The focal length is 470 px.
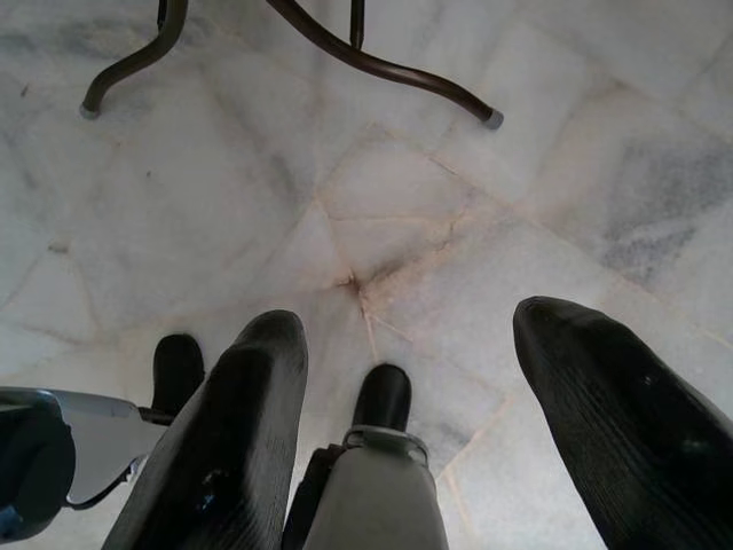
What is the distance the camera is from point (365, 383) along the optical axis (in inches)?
24.78

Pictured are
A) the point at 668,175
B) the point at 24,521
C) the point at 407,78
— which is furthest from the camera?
the point at 668,175

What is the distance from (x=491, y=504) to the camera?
1.975 feet

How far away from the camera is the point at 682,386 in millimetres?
62

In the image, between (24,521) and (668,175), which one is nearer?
(24,521)

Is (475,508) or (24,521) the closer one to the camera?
(24,521)

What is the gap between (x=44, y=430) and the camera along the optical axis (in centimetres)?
31.3

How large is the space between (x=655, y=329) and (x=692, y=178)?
0.219m

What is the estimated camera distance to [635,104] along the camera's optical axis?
66.1 centimetres

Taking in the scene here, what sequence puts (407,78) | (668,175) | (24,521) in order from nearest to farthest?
1. (24,521)
2. (407,78)
3. (668,175)

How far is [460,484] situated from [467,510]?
3.4cm

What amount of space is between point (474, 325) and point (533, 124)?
303mm

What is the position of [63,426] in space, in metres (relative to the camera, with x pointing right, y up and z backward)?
(-0.218, -0.111, -0.332)

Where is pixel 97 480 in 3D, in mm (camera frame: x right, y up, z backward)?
(-220, -171, -379)

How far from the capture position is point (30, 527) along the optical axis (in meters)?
0.299

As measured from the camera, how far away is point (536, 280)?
63.7 centimetres

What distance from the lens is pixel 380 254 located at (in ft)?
2.151

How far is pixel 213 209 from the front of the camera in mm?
682

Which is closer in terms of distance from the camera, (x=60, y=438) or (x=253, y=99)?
(x=60, y=438)

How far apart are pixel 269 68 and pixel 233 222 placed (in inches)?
9.64

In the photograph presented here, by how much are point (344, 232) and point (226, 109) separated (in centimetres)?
26.5

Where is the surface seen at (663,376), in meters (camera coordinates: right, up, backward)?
(0.041, -0.014, -0.064)

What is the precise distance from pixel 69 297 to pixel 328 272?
0.385 m
